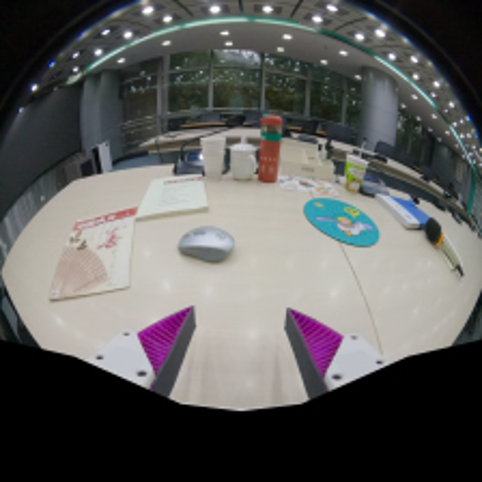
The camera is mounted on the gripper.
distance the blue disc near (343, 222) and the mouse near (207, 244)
about 0.336 meters
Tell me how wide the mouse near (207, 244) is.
about 0.058 meters
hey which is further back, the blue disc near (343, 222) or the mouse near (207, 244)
the blue disc
